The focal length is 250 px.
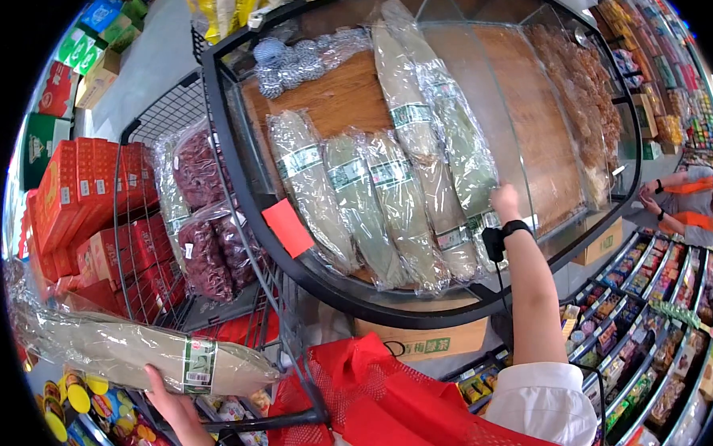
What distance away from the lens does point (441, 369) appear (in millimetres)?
1348

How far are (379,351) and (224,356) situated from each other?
0.999ft

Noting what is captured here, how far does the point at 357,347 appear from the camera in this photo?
0.468 meters

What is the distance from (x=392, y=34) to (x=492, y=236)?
0.581 meters

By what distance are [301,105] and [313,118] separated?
0.054 meters

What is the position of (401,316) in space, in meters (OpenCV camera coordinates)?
(0.085, 0.177, 0.437)

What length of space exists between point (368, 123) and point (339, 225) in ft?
0.830

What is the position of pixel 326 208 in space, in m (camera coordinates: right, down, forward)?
(-0.068, -0.034, 0.551)

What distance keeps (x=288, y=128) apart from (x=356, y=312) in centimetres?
42.5

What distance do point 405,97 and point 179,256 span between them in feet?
2.715

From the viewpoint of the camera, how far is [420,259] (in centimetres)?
55.1

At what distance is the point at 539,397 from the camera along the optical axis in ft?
0.420

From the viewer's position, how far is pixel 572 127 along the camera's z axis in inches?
23.33

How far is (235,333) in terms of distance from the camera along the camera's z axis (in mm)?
446

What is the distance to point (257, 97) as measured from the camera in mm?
547

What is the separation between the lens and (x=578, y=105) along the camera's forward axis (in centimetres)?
52.7

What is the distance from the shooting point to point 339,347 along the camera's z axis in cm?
49.0

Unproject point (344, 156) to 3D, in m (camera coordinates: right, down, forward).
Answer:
(-0.028, -0.147, 0.537)
